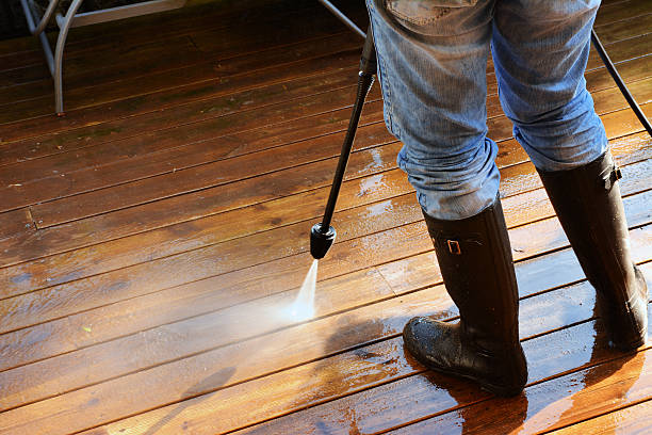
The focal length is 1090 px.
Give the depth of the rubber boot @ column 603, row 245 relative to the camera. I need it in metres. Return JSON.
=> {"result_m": 2.12}
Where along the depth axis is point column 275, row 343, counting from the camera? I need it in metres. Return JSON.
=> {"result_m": 2.41}
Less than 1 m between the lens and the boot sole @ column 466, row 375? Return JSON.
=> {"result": false}
